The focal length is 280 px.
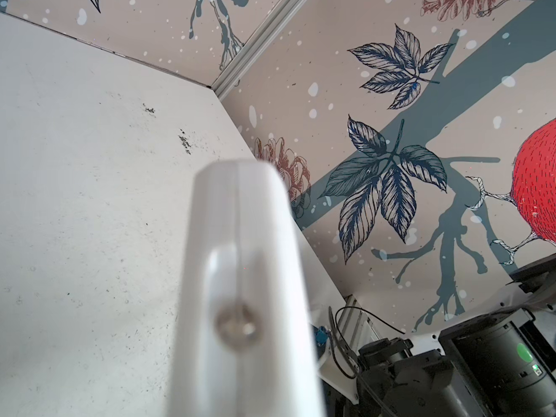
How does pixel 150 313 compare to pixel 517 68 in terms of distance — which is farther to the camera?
pixel 517 68

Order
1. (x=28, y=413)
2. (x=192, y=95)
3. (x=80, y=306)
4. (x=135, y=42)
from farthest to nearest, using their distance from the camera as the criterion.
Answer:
1. (x=192, y=95)
2. (x=135, y=42)
3. (x=80, y=306)
4. (x=28, y=413)

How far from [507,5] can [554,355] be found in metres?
0.636

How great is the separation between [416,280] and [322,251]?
0.245 meters

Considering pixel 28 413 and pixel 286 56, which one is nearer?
pixel 28 413

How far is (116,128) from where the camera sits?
1.469 ft

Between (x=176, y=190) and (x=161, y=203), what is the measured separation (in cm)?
5.3

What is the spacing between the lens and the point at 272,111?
86.8 cm

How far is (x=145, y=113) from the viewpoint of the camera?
0.533 metres

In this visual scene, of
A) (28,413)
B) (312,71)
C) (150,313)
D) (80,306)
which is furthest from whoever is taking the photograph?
(312,71)

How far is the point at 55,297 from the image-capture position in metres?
0.259

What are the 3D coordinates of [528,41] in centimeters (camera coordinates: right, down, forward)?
(49.3, -31.1, 61.7)

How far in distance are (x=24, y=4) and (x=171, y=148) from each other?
32.0cm

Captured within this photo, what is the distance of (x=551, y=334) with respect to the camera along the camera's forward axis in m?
0.319

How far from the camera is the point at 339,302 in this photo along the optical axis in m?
0.758

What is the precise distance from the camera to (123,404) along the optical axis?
0.263 metres

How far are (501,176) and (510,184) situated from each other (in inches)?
0.86

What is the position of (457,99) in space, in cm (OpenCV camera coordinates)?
(39.5, -22.8, 67.7)

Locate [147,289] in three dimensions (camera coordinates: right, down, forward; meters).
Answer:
(-0.165, 0.094, 0.345)

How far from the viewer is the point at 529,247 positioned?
670 millimetres

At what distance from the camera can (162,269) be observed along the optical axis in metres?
0.377

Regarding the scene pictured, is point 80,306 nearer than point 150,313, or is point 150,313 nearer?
point 80,306

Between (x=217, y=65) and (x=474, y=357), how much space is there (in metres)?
0.863
